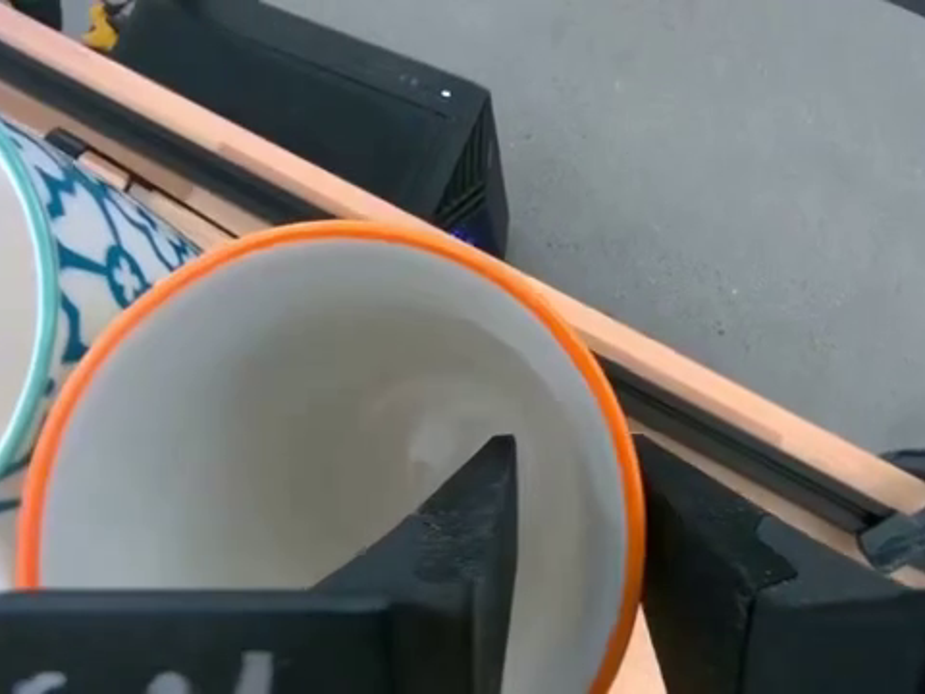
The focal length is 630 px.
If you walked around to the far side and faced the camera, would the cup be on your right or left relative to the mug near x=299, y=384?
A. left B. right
B. right
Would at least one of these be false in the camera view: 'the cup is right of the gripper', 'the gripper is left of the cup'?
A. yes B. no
A. yes
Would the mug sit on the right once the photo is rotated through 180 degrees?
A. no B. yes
B. yes
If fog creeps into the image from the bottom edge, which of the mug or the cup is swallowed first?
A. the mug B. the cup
A. the mug
